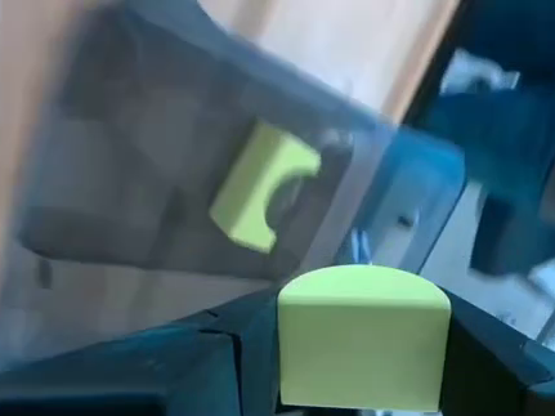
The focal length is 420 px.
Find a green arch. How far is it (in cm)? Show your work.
Location: (262, 187)
Edge pixels: (234, 241), (294, 135)
Apparent size = √((294 − 234)² + (241 − 135)²) = 122 px
True size ≈ 6.4 cm
Depth = focal length × true size ÷ apparent size = 420 × 6.4 ÷ 122 = 22.0 cm
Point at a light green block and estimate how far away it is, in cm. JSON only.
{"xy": [362, 367], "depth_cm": 9.0}
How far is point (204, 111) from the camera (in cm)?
21.3
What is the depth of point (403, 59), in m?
0.272
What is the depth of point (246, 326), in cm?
7.6
